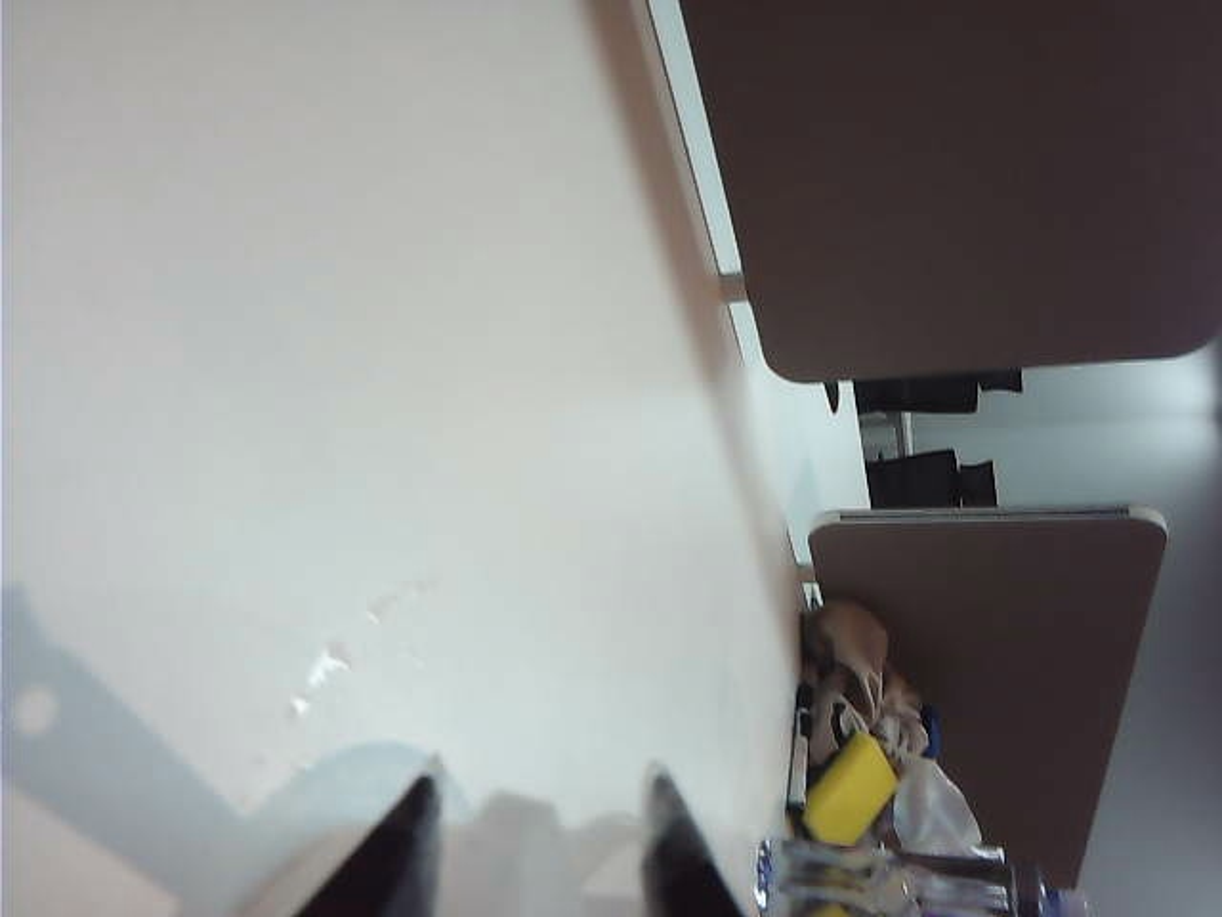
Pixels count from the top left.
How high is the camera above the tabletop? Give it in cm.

14.7 cm

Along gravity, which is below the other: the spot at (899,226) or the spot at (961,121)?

the spot at (899,226)

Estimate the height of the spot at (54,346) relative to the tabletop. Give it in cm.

0.0 cm

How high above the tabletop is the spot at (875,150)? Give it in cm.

12.1 cm

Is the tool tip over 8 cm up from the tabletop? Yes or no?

yes

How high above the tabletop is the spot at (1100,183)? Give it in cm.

24.9 cm

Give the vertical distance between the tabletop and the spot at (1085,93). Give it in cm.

23.6 cm

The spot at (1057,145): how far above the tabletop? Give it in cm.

22.3 cm

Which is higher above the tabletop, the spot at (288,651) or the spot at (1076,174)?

the spot at (1076,174)

